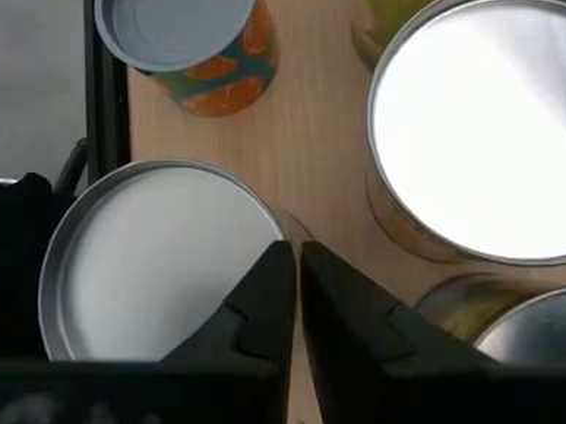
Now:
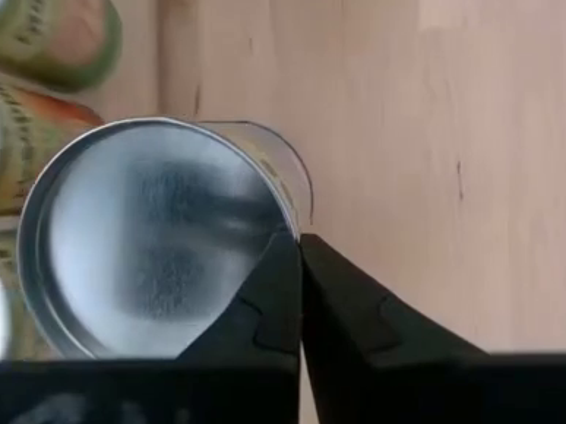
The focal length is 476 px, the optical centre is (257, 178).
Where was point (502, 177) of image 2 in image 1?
out of view
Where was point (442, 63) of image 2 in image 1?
out of view
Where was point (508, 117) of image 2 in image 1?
out of view
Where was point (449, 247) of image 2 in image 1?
out of view
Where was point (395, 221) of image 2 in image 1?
out of view
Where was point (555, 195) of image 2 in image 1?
out of view
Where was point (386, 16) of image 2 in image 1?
out of view
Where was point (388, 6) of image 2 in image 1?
out of view
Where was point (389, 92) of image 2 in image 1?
out of view
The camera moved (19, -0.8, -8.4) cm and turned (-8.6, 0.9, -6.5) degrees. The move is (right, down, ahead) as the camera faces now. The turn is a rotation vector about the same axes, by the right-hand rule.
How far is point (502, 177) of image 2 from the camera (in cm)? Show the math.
Same point in image 1: out of view, so can't triangulate
Depth by eye ≈ 28.3 cm
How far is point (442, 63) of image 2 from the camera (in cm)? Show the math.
Same point in image 1: out of view, so can't triangulate
Depth by eye ≈ 29.3 cm
